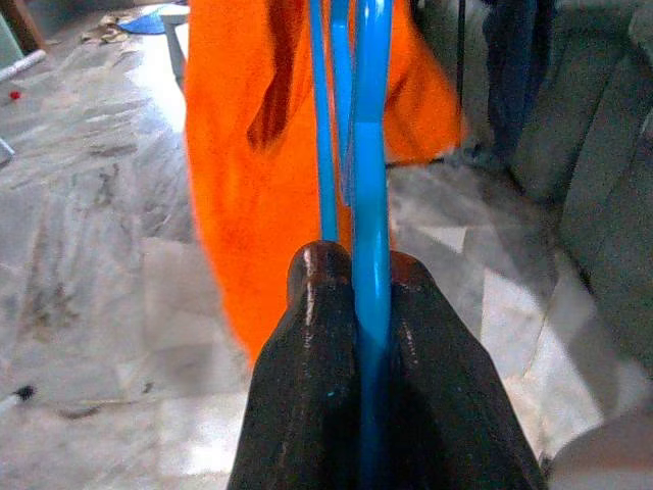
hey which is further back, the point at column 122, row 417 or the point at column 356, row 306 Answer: The point at column 122, row 417 is deeper.
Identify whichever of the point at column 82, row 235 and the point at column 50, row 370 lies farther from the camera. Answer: I think the point at column 82, row 235.
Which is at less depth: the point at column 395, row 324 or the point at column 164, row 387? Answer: Closer: the point at column 395, row 324
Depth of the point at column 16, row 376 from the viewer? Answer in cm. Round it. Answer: It's about 90 cm away.
